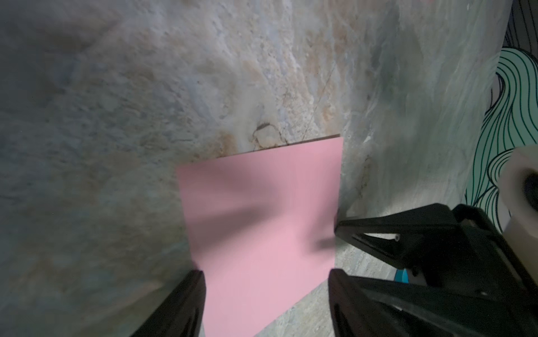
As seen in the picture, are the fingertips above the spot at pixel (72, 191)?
No.

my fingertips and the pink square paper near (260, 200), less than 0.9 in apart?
No.

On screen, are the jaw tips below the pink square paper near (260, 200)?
Yes.

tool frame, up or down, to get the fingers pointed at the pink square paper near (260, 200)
Up.

